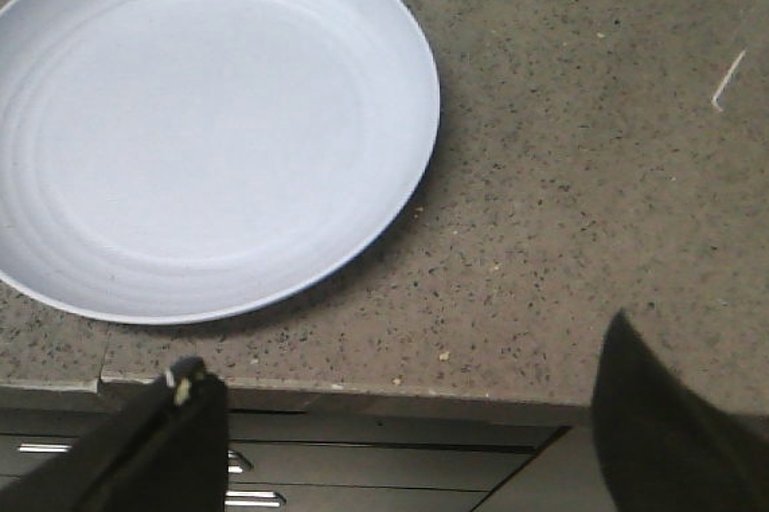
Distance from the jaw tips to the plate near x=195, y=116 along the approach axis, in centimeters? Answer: 23.3 centimeters
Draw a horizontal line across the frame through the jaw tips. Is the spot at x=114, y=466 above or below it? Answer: Below
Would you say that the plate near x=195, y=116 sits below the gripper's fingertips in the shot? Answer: No
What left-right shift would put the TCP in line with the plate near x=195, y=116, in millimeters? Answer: Left: 104 millimeters
